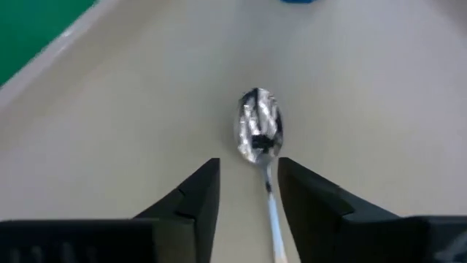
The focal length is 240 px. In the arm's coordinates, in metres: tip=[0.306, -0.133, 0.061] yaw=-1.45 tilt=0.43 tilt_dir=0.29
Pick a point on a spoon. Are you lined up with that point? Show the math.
Spoon: at (257, 134)
Where the gripper would land: (254, 163)
Gap right in the image: about 0.001 m
Gap up in the image: about 0.019 m
Image right, in the arm's axes = (cos(yaw), sin(yaw)) = (cos(-1.45), sin(-1.45)) = (0.121, -0.993)
Image up, in the arm's axes = (-sin(yaw), cos(yaw)) = (0.993, 0.121)
Move = gap right * image right + gap up * image up = 0.001 * (0.121, -0.993) + 0.019 * (0.993, 0.121) = (0.019, 0.001) m
Goal = tip + move = (0.306, -0.133) + (0.019, 0.001) = (0.325, -0.132) m
Length of the move = sqrt(0.019^2 + 0.001^2) = 0.019 m
Lined up (within 0.02 m)? 0.019 < 0.02, so yes
